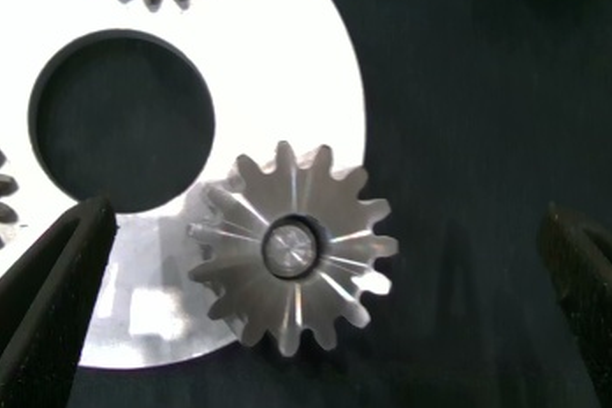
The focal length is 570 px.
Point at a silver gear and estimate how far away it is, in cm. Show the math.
Pixel: (292, 245)
Edges: (293, 155), (293, 352)
Size in the image = 352 - 155 = 197 px
Actual size ~ 4.5 cm
Distance from the camera = focal length * actual size / size in the image = 570 * 4.5 / 197 = 13.0 cm
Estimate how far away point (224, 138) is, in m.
0.167
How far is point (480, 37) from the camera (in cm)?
18.6
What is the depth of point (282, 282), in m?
0.132
